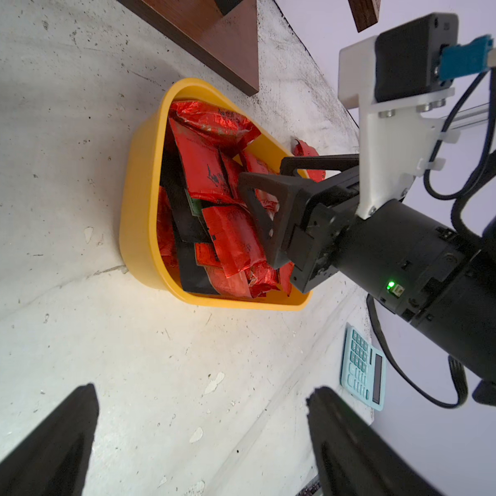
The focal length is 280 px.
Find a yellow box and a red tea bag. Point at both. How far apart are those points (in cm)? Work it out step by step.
Yellow box: pixel (143, 261), depth: about 18.9 cm
Red tea bag: pixel (228, 221), depth: about 23.1 cm
Gap across the image: about 6.7 cm
Depth gap = 23.1 - 18.9 = 4.2 cm
Straight-line distance = sqrt(gap across the image^2 + depth gap^2) = sqrt(6.7^2 + 4.2^2) = 7.9 cm
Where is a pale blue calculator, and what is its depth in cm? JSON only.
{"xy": [361, 369], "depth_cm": 58.4}
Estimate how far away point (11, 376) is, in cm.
17.1
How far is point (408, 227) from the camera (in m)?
0.17
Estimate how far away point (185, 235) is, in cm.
20.2
